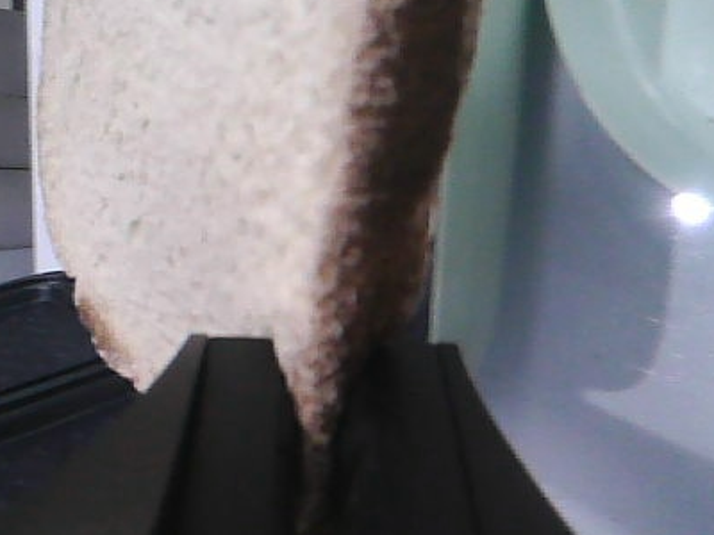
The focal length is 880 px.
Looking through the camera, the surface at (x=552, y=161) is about 31.2cm away.
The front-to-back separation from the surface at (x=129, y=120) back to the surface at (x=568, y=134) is 16.4cm.
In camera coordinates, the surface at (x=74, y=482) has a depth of 8.0cm.
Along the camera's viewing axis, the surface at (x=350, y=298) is 10.2cm out.
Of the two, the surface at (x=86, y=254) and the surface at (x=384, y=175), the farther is the surface at (x=86, y=254).
